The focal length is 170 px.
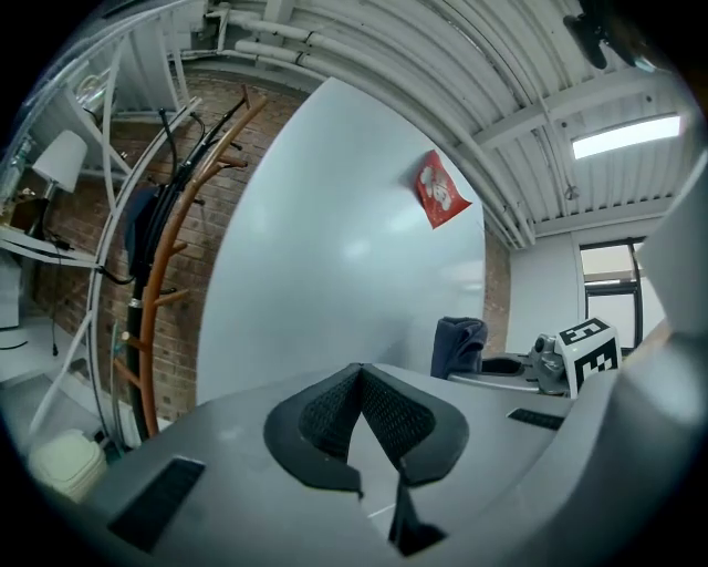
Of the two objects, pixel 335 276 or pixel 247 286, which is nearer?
pixel 247 286

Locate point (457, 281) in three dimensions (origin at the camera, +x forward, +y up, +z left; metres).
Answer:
(0.295, 0.003, -0.193)

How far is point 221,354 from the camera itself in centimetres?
12.4

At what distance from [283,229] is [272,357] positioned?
12.6cm

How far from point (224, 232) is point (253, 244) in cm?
69.1

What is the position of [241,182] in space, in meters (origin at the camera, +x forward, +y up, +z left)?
(0.632, 0.480, 0.546)

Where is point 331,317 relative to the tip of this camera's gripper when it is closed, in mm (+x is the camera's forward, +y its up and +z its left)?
(66, 17, 35)

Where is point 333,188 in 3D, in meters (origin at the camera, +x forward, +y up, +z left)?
(0.183, 0.112, 0.028)

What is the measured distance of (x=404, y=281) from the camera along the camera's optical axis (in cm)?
22.5

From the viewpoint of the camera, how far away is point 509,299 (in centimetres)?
204.5

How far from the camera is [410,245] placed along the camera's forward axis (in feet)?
0.769

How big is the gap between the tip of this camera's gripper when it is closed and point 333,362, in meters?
0.080

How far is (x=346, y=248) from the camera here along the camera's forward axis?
0.187 meters

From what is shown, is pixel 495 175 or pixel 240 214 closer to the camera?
pixel 240 214

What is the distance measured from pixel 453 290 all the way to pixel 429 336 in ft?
0.330

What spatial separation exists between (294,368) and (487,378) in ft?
0.671

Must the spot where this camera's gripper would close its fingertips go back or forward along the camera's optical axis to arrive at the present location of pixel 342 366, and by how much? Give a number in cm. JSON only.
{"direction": "forward", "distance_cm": 6.8}

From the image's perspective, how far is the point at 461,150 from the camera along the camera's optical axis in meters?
1.243

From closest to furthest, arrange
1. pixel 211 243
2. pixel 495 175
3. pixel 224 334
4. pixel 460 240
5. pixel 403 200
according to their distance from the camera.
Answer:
pixel 224 334
pixel 403 200
pixel 460 240
pixel 211 243
pixel 495 175

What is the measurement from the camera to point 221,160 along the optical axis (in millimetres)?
314

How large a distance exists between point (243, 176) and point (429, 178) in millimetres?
839

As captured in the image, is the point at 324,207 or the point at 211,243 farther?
the point at 211,243

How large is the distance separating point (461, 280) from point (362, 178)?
26.4 centimetres

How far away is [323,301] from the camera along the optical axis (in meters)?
0.173

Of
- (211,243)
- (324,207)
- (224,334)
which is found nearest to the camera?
(224,334)

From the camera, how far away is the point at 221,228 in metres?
0.598

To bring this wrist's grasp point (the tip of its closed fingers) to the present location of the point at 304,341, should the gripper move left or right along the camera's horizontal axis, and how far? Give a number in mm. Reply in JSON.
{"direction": "left", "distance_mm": 61}
